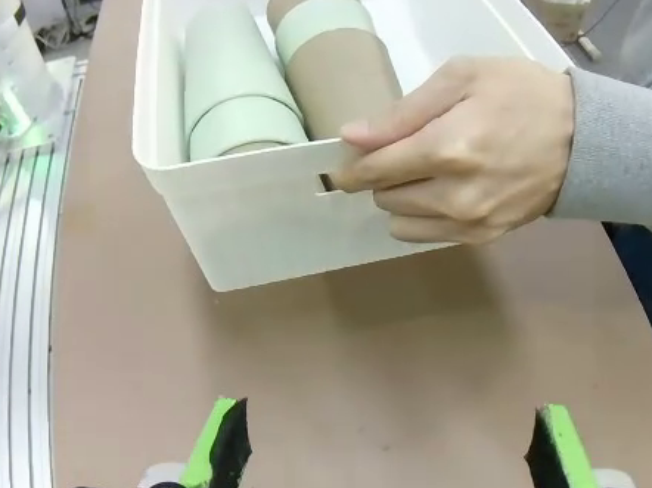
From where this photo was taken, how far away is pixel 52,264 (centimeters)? About 68.3 cm.
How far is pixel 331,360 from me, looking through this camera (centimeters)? Pixel 331,360 sits about 47.0 cm away.
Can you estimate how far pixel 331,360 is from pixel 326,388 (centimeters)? It's about 2.7 cm.
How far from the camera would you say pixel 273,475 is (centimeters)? It's 41.2 cm away.
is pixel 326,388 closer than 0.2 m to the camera No
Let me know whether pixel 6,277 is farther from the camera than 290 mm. Yes
